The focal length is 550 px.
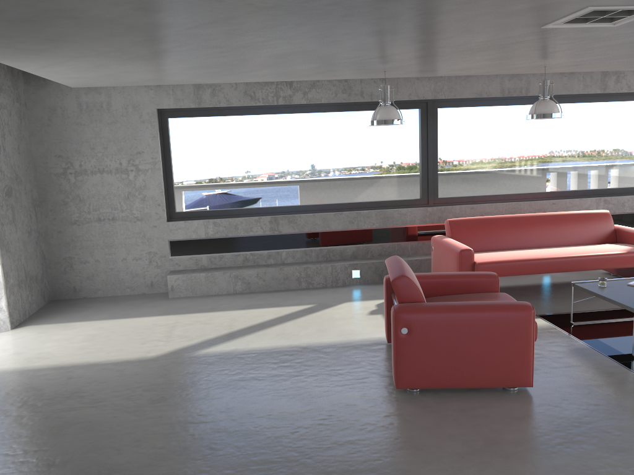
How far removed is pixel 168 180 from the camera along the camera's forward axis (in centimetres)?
740

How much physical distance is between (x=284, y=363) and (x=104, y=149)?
408cm

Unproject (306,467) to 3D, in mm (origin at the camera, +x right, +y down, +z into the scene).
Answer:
(-61, 1367, 3255)

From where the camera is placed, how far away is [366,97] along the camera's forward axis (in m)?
7.43

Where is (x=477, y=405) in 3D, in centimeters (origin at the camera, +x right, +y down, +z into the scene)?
(115, 120, 393)

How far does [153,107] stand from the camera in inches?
281

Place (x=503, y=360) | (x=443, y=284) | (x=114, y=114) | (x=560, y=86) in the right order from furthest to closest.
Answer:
(x=560, y=86) → (x=114, y=114) → (x=443, y=284) → (x=503, y=360)

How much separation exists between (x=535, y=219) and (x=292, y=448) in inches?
196

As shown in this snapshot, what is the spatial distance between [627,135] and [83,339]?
7.83 metres

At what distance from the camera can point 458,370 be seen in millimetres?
4081

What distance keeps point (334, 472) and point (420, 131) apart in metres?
5.50

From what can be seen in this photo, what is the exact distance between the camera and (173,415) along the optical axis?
13.0 ft

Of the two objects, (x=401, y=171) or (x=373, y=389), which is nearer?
(x=373, y=389)

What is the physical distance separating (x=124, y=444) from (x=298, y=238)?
4349 mm

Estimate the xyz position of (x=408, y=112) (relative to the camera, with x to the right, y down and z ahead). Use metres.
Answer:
(1.28, -1.75, 7.67)

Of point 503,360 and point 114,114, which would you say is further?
point 114,114

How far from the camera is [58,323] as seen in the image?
6.33 metres

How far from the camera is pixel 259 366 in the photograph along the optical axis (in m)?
4.81

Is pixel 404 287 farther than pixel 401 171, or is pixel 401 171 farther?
pixel 401 171

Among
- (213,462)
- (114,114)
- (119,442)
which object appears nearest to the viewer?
(213,462)

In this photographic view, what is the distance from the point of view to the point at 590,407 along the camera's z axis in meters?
3.82

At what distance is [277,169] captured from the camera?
7.59 m

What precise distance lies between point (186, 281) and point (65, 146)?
92.0 inches
